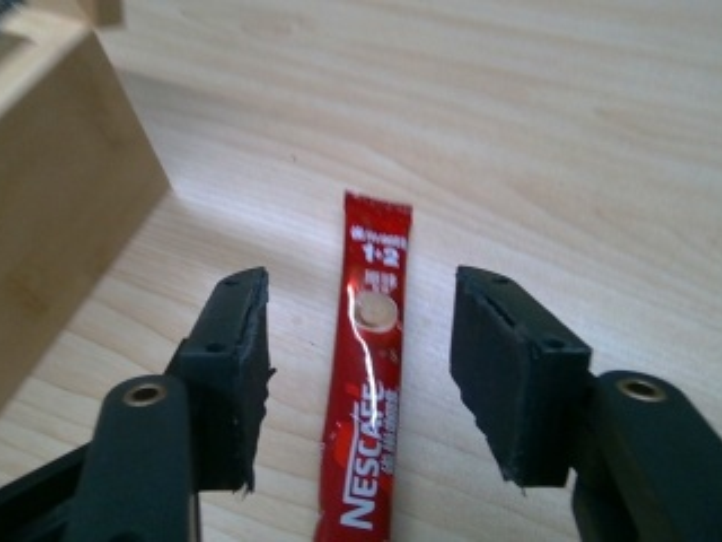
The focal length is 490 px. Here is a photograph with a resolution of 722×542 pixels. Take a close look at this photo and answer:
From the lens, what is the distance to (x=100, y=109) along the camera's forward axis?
151 mm

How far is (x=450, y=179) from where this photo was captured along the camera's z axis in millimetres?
204

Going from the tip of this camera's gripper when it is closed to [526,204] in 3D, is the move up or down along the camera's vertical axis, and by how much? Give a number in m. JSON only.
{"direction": "up", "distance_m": 0.032}

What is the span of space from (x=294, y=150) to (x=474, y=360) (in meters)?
0.147

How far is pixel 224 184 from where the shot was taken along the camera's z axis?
20.2 cm

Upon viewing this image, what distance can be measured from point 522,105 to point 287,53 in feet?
0.381

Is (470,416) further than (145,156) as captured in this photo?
No

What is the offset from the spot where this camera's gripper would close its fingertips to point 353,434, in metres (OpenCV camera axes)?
(-0.002, 0.040, 0.027)

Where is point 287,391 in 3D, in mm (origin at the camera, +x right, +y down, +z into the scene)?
(-24, 39, 159)

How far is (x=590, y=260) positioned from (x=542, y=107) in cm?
8.0

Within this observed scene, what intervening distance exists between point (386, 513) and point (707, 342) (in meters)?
0.120

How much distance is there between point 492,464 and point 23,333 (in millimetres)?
154

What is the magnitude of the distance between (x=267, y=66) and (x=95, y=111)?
0.109 m

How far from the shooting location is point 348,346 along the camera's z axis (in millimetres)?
155

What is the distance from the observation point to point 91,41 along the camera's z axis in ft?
0.458

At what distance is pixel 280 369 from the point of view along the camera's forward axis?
6.39 inches

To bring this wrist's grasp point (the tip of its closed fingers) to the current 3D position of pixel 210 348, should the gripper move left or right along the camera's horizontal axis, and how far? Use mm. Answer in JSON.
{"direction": "left", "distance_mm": 22}

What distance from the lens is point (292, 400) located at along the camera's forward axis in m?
0.157

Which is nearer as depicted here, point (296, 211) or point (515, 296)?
point (515, 296)

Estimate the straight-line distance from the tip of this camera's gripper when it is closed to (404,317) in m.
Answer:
0.063

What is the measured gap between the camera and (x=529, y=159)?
20.9cm

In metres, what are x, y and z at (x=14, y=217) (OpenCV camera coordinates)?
(-0.101, -0.016, 0.135)

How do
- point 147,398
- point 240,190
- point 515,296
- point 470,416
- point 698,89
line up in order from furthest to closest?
point 698,89
point 240,190
point 470,416
point 515,296
point 147,398

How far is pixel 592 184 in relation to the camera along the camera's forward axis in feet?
0.664

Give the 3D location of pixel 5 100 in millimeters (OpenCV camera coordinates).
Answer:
(-94, -45, 121)

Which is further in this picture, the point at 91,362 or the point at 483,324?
the point at 91,362

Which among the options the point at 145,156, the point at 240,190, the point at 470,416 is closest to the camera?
the point at 470,416
